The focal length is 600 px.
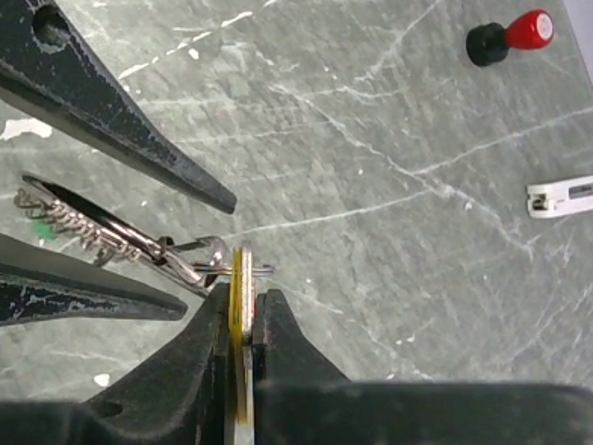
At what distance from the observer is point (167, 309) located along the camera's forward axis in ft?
0.550

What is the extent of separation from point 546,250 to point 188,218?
0.429 m

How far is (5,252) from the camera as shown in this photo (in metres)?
0.136

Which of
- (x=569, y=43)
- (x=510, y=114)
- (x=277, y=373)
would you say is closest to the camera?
(x=277, y=373)

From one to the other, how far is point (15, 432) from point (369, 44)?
53.4cm

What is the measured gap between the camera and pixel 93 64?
12.4 cm

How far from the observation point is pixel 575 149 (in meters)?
0.702

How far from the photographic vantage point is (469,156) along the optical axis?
1.981 feet

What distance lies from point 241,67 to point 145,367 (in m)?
0.397

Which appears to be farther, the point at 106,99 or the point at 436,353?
the point at 436,353

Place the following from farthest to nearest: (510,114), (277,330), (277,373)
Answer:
(510,114) → (277,330) → (277,373)

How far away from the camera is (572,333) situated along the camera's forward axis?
27.50 inches

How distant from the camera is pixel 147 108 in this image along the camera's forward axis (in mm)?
421

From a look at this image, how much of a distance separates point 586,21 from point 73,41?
733 millimetres

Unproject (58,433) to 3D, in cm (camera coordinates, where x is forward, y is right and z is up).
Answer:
(3.5, -1.4, -1.3)

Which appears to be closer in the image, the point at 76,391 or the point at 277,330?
the point at 277,330

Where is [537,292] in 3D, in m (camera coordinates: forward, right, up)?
(0.663, 0.265, -0.078)

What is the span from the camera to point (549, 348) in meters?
0.675

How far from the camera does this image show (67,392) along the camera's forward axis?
39.0cm

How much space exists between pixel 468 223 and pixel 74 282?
1.687 ft

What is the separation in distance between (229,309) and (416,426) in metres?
0.095

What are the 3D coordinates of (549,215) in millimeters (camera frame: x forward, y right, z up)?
(635, 267, 7)

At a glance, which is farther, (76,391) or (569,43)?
(569,43)
